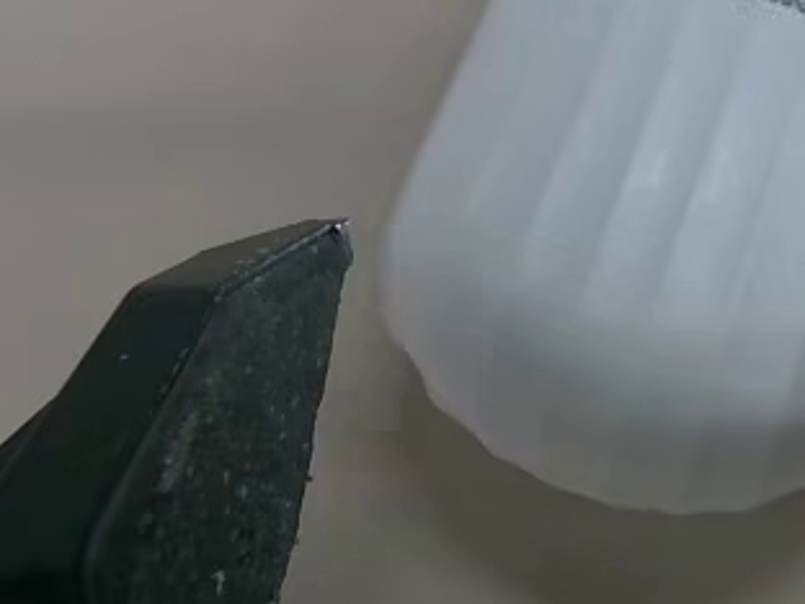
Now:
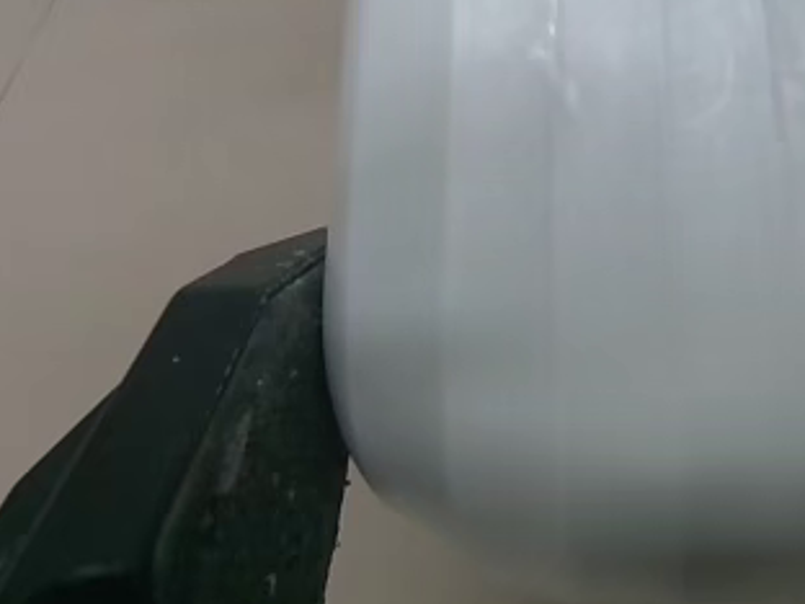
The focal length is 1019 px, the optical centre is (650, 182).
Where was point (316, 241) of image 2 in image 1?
on the gripper
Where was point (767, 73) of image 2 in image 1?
moved
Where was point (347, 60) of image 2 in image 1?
moved
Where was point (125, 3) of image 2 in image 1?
out of view
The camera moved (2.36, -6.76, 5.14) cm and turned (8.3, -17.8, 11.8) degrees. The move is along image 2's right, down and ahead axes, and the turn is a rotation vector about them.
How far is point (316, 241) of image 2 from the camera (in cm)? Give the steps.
In image 1: it moves with the camera, so can't triangulate
Depth by eye: about 9.1 cm
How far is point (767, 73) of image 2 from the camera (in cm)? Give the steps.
In image 1: it moved, so can't triangulate
Depth by eye: about 7.8 cm
